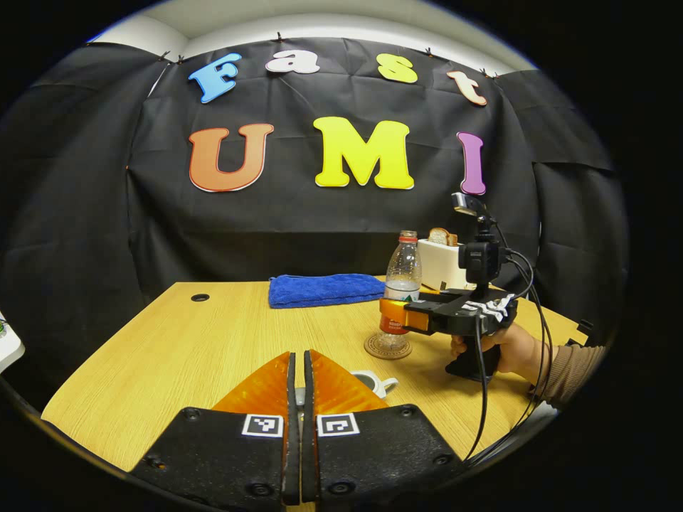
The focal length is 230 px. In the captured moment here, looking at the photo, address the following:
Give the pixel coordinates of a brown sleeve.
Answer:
[574,369]

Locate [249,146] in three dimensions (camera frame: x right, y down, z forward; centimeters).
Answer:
(-28.8, -41.6, 61.8)

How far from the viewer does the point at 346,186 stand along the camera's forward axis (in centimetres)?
68.1

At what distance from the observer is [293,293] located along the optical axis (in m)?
0.53

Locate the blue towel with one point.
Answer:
(324, 289)

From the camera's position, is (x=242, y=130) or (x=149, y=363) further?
(x=242, y=130)

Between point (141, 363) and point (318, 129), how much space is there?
0.83 meters

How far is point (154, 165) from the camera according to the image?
1.697 ft

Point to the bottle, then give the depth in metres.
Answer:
(401, 285), 0.320 metres

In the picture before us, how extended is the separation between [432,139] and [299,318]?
80.5 cm

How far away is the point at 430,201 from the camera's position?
722 mm

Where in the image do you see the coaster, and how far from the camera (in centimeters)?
(374, 349), 35.4 centimeters

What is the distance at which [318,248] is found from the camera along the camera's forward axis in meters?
0.69

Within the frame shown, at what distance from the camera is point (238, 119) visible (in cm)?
59.7

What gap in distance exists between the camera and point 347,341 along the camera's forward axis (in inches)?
15.09

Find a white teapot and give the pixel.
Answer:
(372, 383)

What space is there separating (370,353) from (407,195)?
575mm

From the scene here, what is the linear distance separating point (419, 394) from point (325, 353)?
0.17m

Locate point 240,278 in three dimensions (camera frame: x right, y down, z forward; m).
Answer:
(-0.325, 0.083, 0.671)

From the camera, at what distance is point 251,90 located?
58.0cm

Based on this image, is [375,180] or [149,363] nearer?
[149,363]

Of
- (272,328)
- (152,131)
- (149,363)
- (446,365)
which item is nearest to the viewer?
(149,363)
